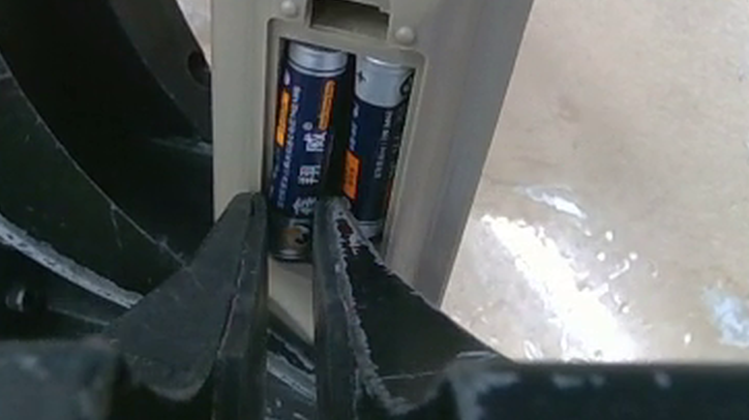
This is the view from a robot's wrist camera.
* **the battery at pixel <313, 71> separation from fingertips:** 1.4in
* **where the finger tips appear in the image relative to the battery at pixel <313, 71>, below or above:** below
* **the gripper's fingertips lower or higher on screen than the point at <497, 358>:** higher
